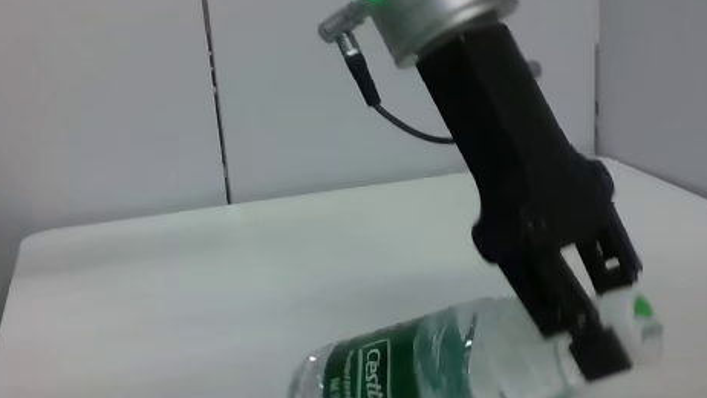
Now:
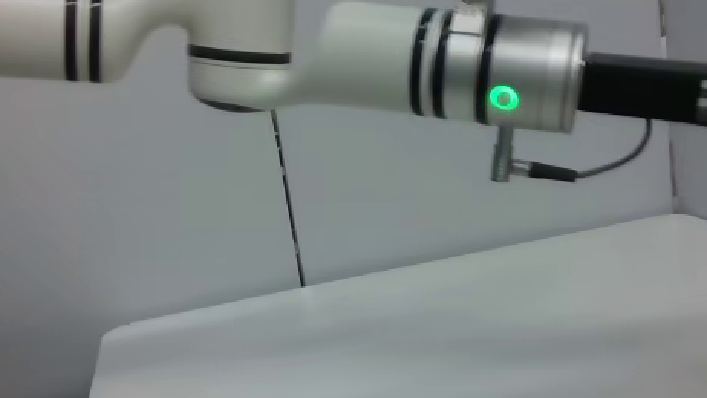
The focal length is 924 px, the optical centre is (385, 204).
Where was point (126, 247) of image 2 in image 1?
[50, 153]
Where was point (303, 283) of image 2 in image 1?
[229, 201]
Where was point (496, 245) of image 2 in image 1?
[422, 175]
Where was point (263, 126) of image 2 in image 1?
[197, 40]
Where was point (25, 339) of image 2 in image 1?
out of view
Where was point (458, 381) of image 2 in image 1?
[377, 299]
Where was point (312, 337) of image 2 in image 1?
[237, 252]
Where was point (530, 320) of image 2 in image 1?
[450, 246]
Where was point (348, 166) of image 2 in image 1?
[280, 87]
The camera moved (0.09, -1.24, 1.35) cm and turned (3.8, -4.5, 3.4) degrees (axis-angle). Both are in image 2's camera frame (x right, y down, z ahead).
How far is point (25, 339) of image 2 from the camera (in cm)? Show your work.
In image 1: out of view, so can't triangulate
Depth by eye ≈ 86.9 cm
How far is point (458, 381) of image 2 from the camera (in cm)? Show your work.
In image 1: (377, 299)
Lens distortion: small
Corrected for the turn = (377, 299) rotated by (-3.8, 4.5, -3.4) degrees = (457, 360)
Disparity in y = 360 - 381 = -21 px
Pixels from centre = 360 - 204 = 156 px
Depth = (focal length × move down - pixels from centre × move ahead) / disparity = (924 × (-1.24) - 156 × 1.35) / (-21) = (-1145.76 - 210.6) / (-21) = -1356.36 / (-21) = 64.6 cm
